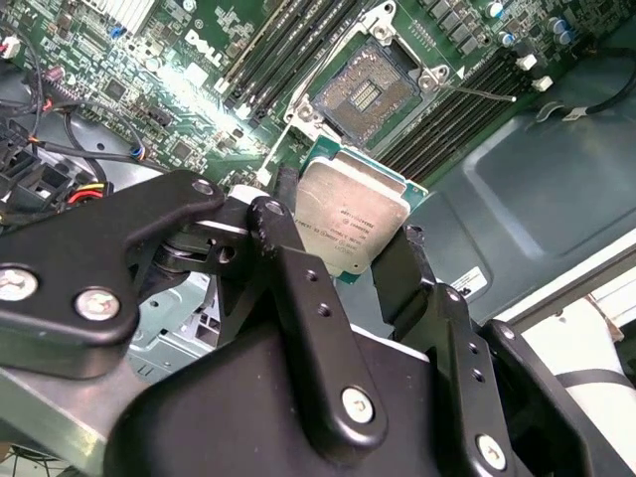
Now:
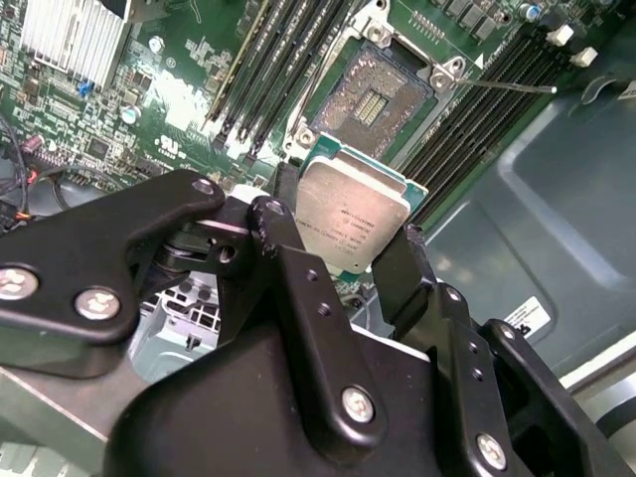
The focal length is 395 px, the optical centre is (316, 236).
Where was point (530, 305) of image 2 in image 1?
[473, 273]
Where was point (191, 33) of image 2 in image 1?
[221, 1]
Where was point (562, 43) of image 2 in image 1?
[527, 68]
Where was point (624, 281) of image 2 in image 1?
[546, 256]
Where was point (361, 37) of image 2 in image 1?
[367, 33]
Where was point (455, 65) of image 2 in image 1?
[441, 71]
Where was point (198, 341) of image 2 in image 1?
hidden
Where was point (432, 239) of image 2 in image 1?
hidden
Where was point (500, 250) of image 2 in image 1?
[455, 231]
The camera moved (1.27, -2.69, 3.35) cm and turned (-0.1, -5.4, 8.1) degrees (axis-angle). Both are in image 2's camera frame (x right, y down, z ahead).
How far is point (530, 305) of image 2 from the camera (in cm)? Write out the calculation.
Match in image 1: (473, 273)
Lens distortion: small
Without the rotation = (473, 273) rotated by (0.1, 5.4, -8.1) degrees = (522, 248)
Disparity in y = 248 − 305 = -57 px
Pixels from centre = 248 − 236 = 12 px
Depth = (focal length × move down − pixels from centre × move ahead) / disparity = (395 × (-2.69) − 12 × 3.35) / (-57) = (-1062.55 − 40.2) / (-57) = -1102.75 / (-57) = 19.3 cm
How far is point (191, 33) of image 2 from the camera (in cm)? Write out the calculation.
Match in image 1: (221, 1)
Lens distortion: small
Without the rotation = (221, 1) rotated by (0.1, 5.4, -8.1) degrees = (228, 18)
Disparity in x = 228 − 191 = 37 px
Pixels from centre = 228 − 316 = -88 px
Depth = (focal length × move right − pixels from centre × move ahead) / disparity = (395 × 1.27 − (-88) × 3.35) / 37 = (501.65 − (-294.8)) / 37 = 796.45 / 37 = 21.5 cm
